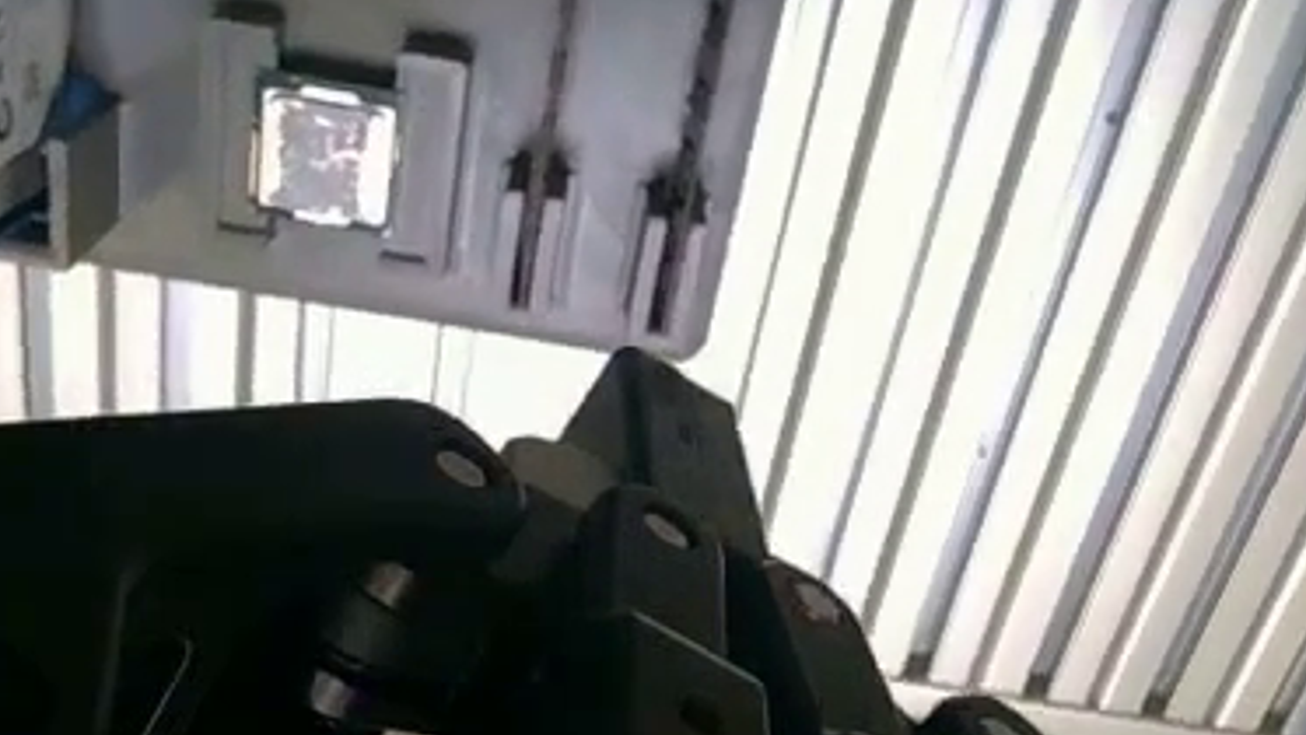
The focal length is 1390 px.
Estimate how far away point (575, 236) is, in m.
0.36
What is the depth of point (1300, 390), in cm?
38.5
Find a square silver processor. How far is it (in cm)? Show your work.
Pixel: (327, 152)
Edges: (319, 225), (332, 86)
Span in pixels = √((332 - 319)² + (225 - 86)²) = 140 px
Actual span ≈ 3.5 cm
Depth = focal length · actual span / span in pixels = 1390 · 3.5 / 140 = 34.8 cm
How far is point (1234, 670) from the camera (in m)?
0.44
